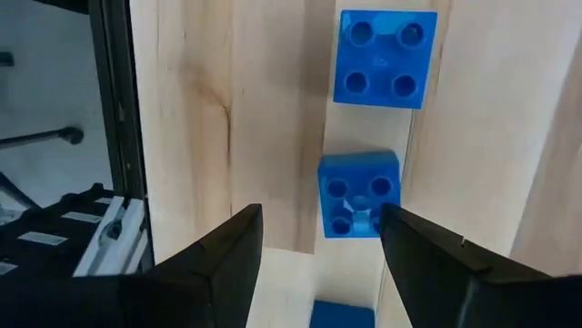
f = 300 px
Input: Poking the tiny blue brick at (x=385, y=41) so it moves toward the image's vertical centre line: left or right side?
Output: right
Input: If this photo were flipped top to bottom, which half would the tiny blue brick at (x=385, y=41) appear in, right or left?
Output: right
